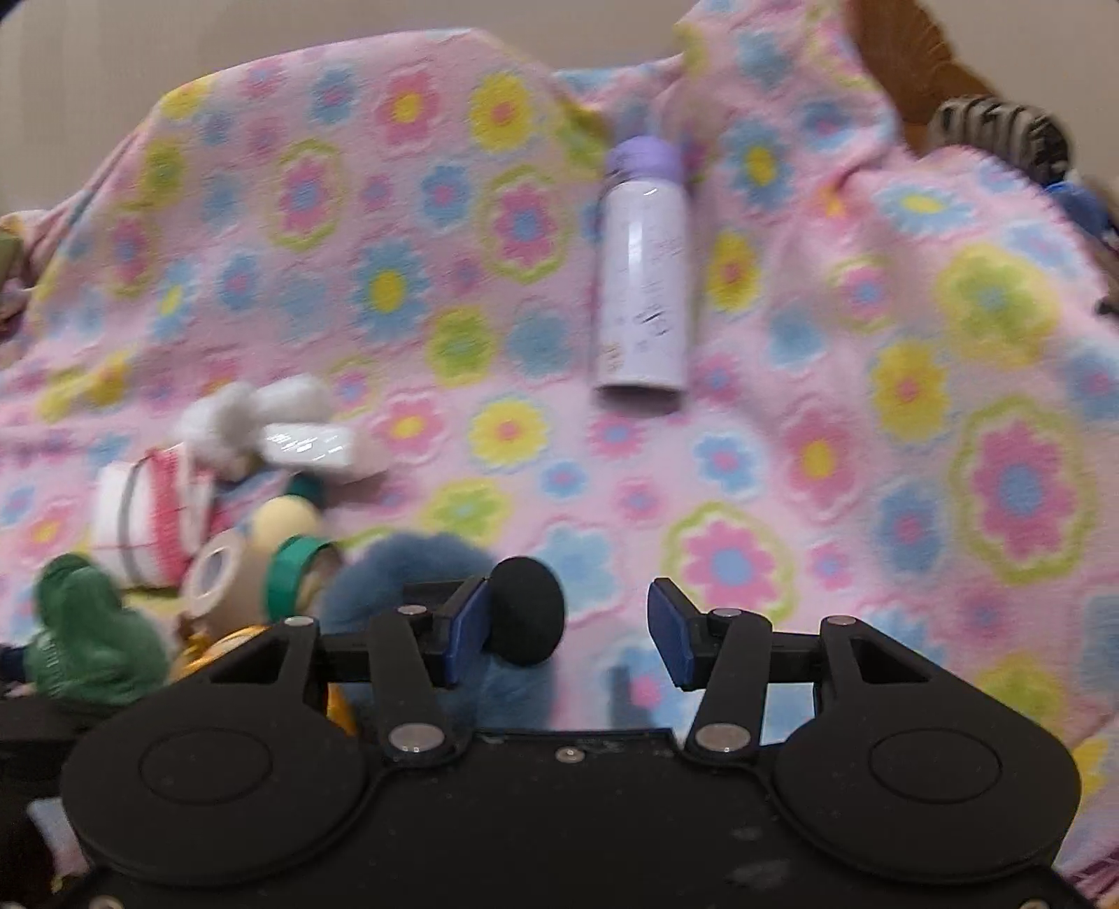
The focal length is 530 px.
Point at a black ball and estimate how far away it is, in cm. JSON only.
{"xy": [526, 598], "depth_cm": 14.7}
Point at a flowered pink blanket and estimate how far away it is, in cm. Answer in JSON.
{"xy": [892, 443], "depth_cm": 23.2}
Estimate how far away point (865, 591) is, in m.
0.23
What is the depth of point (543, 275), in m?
0.36
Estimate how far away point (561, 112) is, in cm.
32.8
